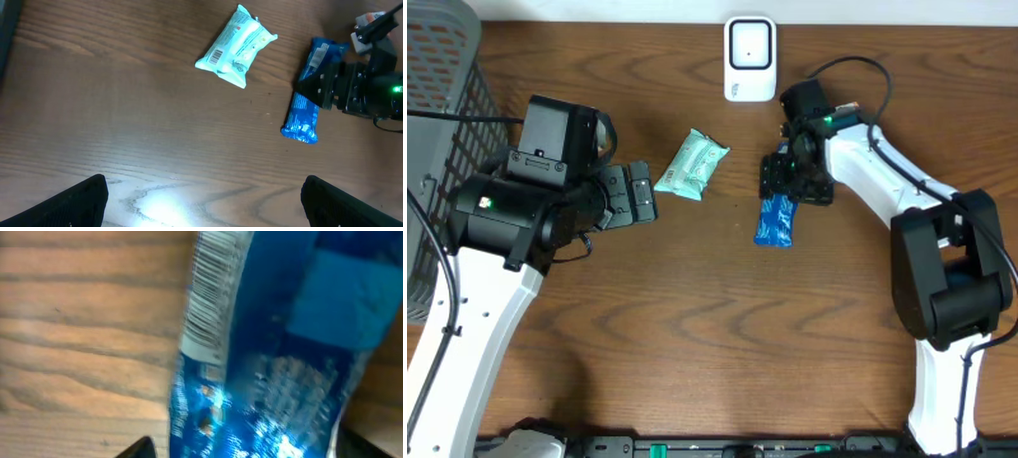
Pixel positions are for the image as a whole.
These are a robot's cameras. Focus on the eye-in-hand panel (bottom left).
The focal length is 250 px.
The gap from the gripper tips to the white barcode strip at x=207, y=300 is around 0.057 m.
